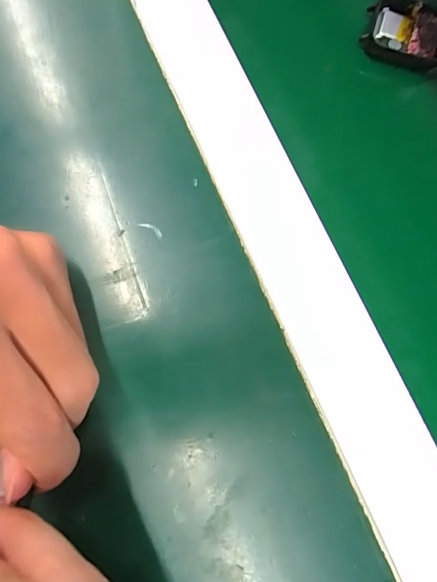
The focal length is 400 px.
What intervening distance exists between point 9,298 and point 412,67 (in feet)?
0.791

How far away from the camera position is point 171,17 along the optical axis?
218mm

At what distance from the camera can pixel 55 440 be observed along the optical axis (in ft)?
0.430

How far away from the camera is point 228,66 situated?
0.211m

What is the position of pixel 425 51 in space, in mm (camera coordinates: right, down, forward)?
(115, -134, 223)

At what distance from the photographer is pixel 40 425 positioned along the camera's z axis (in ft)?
0.410

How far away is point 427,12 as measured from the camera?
0.224m

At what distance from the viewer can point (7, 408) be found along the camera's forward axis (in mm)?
117

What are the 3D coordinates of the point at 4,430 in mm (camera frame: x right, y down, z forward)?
(-65, 42, 119)

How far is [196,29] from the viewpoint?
217 millimetres

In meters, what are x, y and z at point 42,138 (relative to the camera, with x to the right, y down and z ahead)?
(-0.093, -0.081, 0.200)

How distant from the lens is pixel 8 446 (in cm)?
12.3

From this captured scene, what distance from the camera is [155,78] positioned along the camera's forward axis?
0.681 feet

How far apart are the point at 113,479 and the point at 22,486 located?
46 mm

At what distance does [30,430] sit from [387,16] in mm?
273
